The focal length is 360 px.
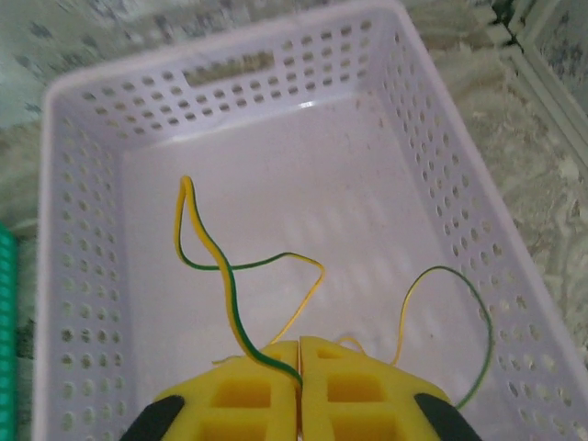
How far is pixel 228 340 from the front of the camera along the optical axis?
25.3 cm

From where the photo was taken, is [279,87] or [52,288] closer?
[52,288]

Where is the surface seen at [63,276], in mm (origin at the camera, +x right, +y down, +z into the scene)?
(-135, 32, 208)

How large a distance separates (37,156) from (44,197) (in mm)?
151

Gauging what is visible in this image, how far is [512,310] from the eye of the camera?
194 mm

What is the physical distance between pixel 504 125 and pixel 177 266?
29.0 centimetres

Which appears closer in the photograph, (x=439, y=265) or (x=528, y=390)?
(x=528, y=390)

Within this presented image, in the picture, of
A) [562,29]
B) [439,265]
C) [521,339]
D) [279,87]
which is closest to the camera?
[521,339]

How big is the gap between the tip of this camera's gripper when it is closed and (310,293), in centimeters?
16.5

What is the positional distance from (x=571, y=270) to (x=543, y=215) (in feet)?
0.14

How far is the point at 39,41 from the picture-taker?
0.28 m

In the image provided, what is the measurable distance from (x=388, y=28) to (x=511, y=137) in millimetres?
137

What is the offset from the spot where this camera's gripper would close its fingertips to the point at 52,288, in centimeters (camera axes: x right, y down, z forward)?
(-13.6, 0.2, 10.4)

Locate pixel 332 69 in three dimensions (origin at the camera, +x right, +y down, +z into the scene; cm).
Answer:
(3.0, -12.2, 28.8)

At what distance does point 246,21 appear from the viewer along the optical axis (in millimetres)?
315

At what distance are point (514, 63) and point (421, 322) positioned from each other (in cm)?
25.7

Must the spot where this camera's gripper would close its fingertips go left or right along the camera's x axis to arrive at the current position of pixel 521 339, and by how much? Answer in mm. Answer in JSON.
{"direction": "right", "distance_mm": 122}

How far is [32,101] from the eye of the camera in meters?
0.33

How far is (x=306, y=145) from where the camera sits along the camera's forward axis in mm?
302

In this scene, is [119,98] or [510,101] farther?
[510,101]

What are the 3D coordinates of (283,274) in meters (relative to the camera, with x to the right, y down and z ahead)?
(-0.009, 0.039, 0.266)

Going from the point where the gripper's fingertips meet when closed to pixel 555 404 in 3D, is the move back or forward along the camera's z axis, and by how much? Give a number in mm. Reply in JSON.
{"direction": "forward", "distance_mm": 83}

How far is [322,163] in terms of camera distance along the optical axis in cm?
29.5

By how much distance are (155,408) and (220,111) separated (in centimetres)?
27.3

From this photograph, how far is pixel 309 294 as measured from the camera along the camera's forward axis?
25.7 centimetres

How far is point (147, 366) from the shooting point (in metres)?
0.25

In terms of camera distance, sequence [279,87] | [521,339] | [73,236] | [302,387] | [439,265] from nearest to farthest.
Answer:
[302,387], [521,339], [73,236], [439,265], [279,87]
